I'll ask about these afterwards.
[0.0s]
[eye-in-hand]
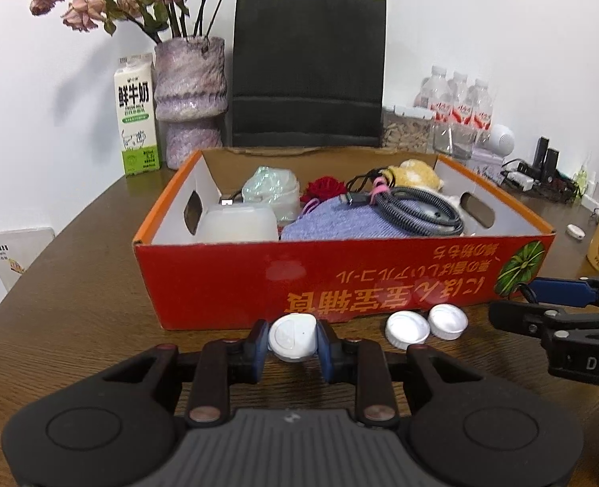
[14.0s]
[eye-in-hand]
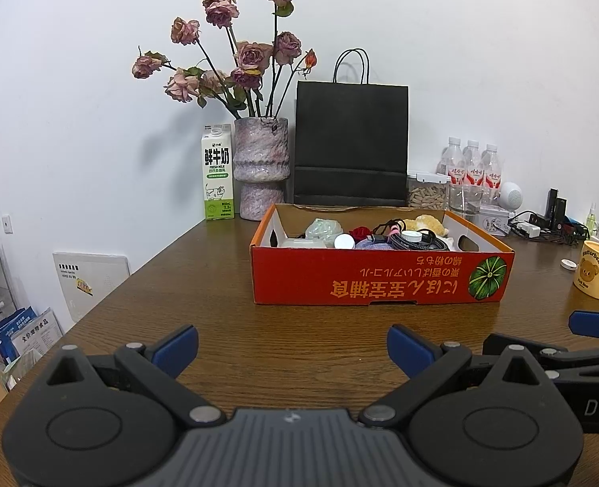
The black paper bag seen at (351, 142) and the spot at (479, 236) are 0.353 meters apart.
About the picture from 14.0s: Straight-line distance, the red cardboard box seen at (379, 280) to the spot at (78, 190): 1.035 meters.
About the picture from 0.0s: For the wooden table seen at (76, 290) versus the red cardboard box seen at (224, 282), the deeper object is the wooden table.
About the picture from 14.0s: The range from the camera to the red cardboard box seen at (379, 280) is 0.321 meters.
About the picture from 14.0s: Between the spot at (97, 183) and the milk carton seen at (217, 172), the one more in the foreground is the milk carton seen at (217, 172).
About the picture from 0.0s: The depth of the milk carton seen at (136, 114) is 0.451 meters.
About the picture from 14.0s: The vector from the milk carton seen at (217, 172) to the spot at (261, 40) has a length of 0.384 meters.
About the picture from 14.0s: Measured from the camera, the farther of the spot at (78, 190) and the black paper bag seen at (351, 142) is the spot at (78, 190).
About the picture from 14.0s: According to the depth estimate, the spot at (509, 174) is 0.712 meters from the camera.
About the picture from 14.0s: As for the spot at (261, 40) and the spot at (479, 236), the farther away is the spot at (261, 40).
